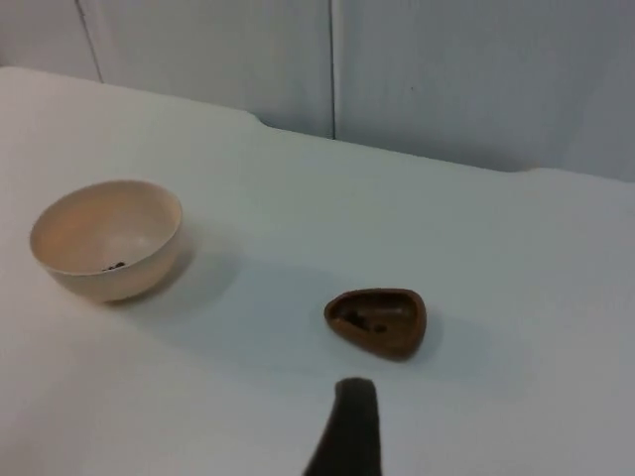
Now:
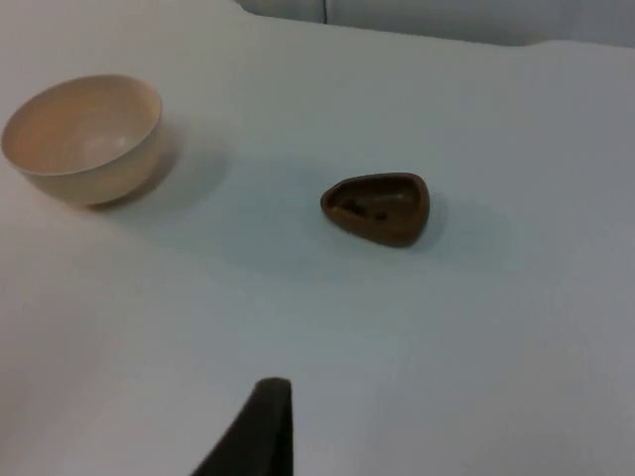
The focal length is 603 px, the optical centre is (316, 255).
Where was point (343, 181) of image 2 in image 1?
[346, 294]
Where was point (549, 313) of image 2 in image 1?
[536, 438]
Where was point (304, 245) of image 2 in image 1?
[305, 352]
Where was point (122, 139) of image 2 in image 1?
[142, 238]
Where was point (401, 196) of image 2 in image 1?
[399, 311]
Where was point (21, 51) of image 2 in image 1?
[53, 146]
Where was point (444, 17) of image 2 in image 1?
[446, 142]
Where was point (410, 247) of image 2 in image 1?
[406, 361]
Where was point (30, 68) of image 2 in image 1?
[60, 164]
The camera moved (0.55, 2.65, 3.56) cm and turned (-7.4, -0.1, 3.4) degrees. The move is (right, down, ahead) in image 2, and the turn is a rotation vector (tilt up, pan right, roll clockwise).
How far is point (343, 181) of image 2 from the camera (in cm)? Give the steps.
Same point in image 1: (346, 294)
Lens distortion: small
Without the rotation = (346, 294) rotated by (7.4, 0.1, -3.4) degrees = (347, 214)
Parallax in y = 214 - 181 = 33 px
Pixels from centre = 214 - 255 = -41 px
Depth = (focal length * move down - pixels from centre * move ahead) / parallax = (603 * 2.65 - (-41) * 3.56) / 33 = (1597.95 - (-145.96)) / 33 = 1743.91 / 33 = 52.8 cm
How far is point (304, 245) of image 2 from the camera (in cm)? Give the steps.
Same point in image 1: (305, 352)
Lens distortion: small
Without the rotation = (305, 352) rotated by (7.4, 0.1, -3.4) degrees = (310, 274)
Parallax in y = 274 - 245 = 29 px
Pixels from centre = 274 - 255 = 19 px
Depth = (focal length * move down - pixels from centre * move ahead) / parallax = (603 * 2.65 - 19 * 3.56) / 29 = (1597.95 - 67.64) / 29 = 1530.31 / 29 = 52.8 cm
